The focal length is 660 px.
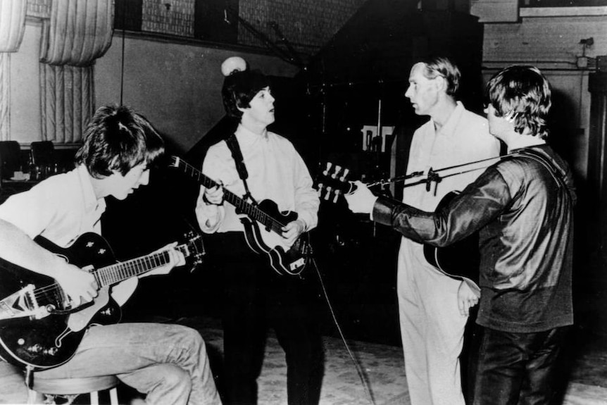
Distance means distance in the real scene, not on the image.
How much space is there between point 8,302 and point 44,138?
500 cm

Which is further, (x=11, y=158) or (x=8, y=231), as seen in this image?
(x=11, y=158)

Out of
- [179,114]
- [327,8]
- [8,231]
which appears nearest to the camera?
[8,231]

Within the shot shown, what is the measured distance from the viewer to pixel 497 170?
8.21 feet

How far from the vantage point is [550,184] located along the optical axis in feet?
8.29

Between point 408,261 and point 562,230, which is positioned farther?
point 408,261

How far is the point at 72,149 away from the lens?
7.25 meters

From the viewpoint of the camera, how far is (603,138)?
9156mm

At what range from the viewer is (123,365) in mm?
2668

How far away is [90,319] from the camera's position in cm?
274

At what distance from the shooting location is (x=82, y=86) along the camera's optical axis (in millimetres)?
7426

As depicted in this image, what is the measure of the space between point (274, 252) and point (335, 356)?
179cm

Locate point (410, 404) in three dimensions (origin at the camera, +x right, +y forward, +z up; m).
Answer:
(0.68, 4.21, -1.28)

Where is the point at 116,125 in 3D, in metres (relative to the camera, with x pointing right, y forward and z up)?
(-0.80, 2.86, 0.33)

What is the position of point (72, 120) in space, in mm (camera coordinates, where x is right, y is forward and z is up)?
(-2539, 7293, 897)

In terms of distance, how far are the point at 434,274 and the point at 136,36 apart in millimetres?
6012

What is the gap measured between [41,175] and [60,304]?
4029 millimetres

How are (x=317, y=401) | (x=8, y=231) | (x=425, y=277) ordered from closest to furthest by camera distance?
(x=8, y=231), (x=425, y=277), (x=317, y=401)

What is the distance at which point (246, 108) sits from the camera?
3.72m

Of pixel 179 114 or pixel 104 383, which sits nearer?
pixel 104 383

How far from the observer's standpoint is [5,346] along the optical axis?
2438mm

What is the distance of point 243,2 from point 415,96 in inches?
267

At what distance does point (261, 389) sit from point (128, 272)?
183cm
